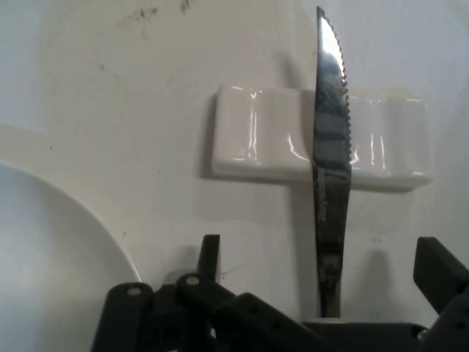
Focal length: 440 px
the polished metal knife at column 332, row 168, width
=> 0.016 metres.
In the real world, how long is the polished metal knife at column 332, row 168?
=> 0.137 metres.
Give the depth of the polished metal knife at column 332, row 168 relative to the camera.
=> 0.196 metres.
